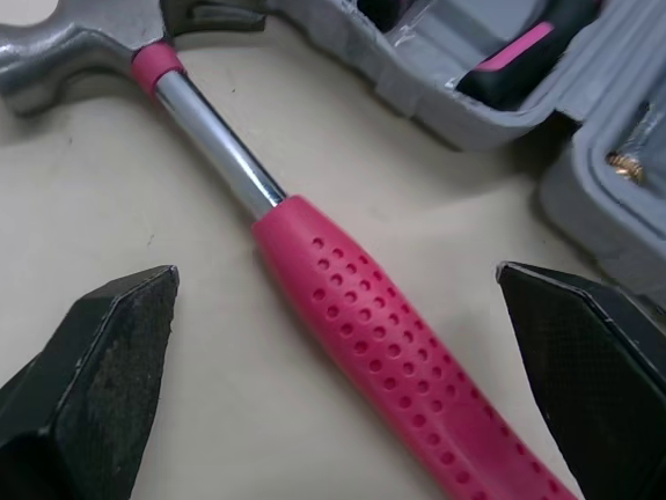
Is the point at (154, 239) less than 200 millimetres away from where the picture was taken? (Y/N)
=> Y.
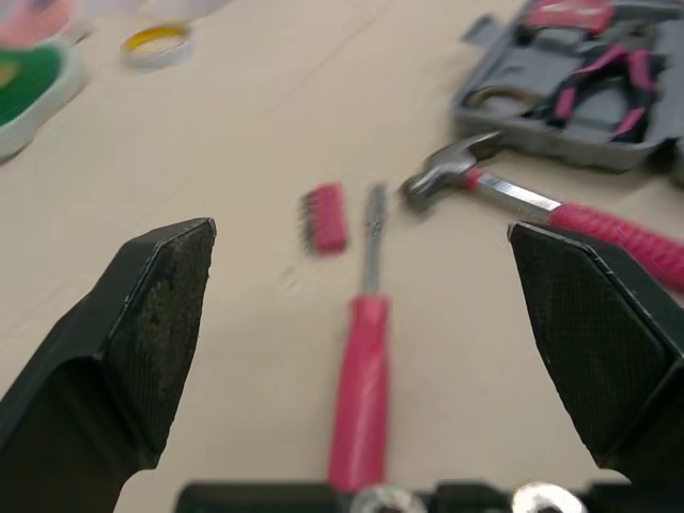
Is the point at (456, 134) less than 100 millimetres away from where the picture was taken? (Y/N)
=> N.
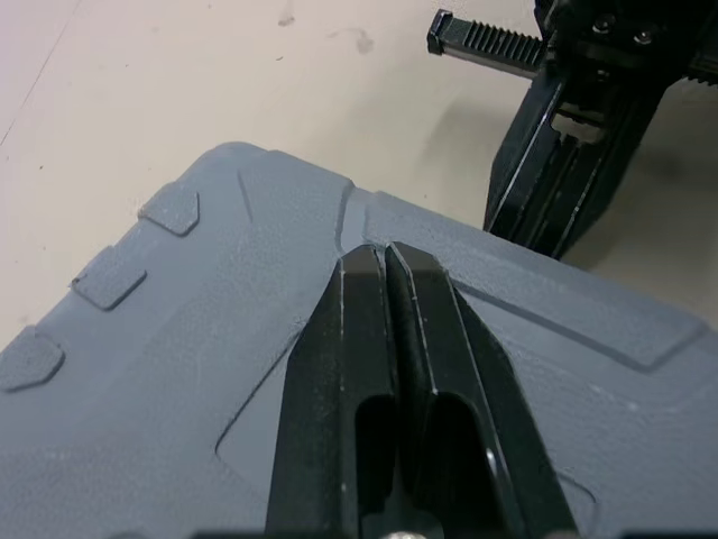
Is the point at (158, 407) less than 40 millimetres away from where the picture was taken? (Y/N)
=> N.
